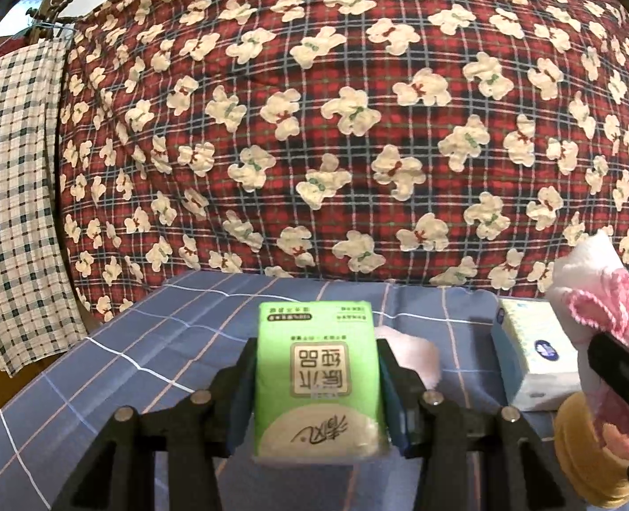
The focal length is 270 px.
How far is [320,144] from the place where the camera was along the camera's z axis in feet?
1.149

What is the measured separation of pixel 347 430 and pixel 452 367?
0.204 meters

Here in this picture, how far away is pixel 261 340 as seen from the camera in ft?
0.342

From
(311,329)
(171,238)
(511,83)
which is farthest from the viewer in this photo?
(171,238)

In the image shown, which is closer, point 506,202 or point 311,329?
point 311,329

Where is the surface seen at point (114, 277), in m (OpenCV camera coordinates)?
(-0.526, 0.046, 0.573)

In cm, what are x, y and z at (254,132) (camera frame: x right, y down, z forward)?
(-8.9, -18.3, 36.5)

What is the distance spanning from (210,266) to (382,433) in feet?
1.599

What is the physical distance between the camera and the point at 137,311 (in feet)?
1.127

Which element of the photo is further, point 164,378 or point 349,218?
point 349,218

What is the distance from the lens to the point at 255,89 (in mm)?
343

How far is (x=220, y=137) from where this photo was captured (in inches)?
14.97

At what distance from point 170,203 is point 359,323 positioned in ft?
1.649

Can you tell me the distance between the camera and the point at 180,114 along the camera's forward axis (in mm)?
382

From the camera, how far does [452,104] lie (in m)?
0.287

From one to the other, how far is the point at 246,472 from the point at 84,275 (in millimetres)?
745

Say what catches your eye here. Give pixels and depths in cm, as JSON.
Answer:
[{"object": "table", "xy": [116, 351], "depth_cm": 24.8}, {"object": "green tissue pack", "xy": [319, 379], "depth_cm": 9.3}]

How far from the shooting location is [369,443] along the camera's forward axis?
0.250ft
